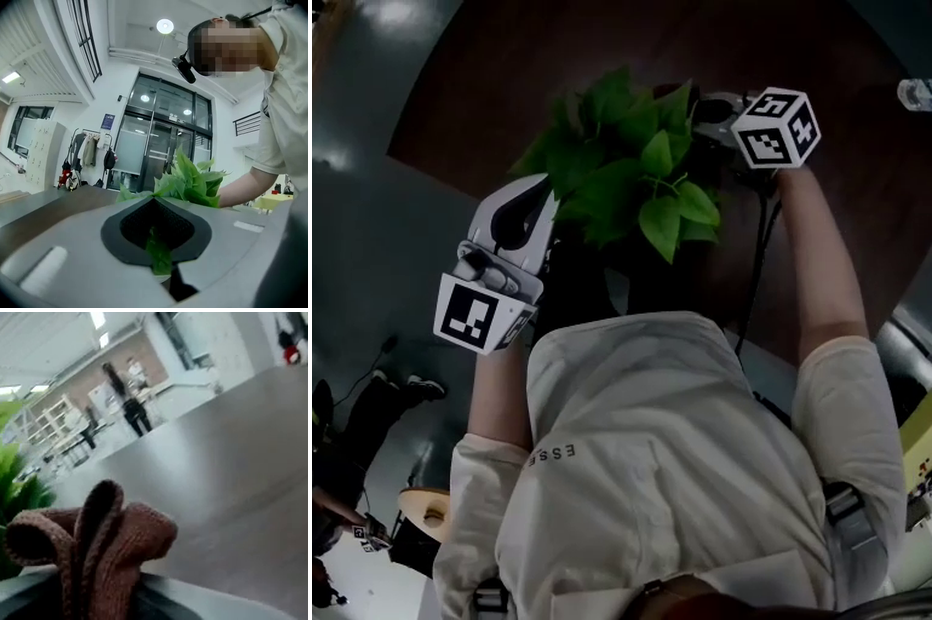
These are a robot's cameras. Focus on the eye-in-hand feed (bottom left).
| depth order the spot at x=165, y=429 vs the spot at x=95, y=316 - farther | spot at x=95, y=316 |
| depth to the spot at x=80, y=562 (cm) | 7.3 |
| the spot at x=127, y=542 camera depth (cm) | 7.8 |
